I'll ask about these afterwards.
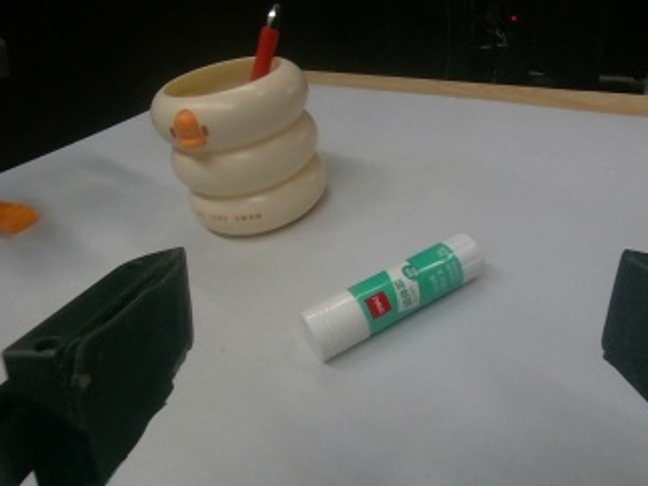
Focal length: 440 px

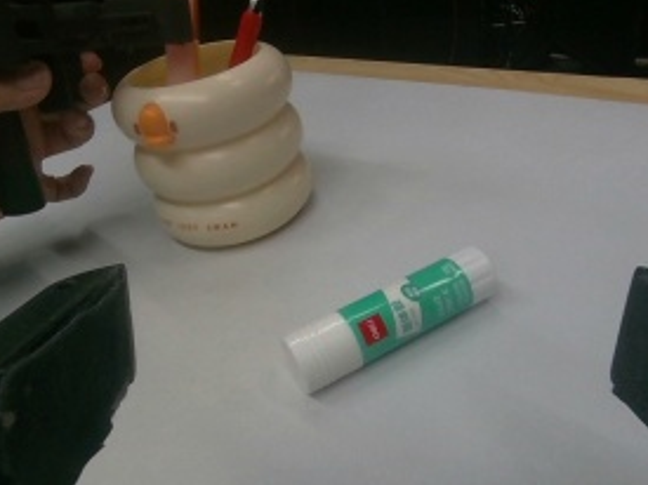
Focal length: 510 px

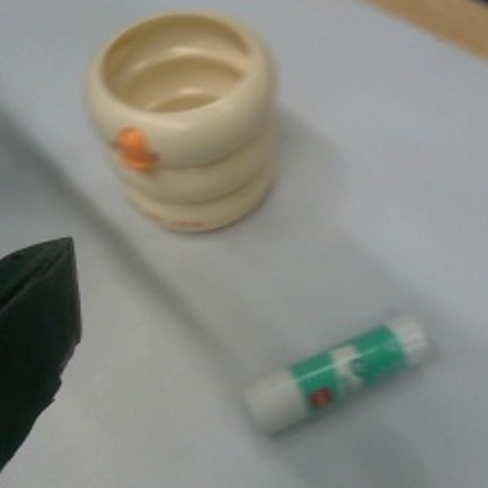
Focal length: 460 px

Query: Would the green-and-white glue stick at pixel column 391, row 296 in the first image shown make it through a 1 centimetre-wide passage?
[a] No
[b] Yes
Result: [a]
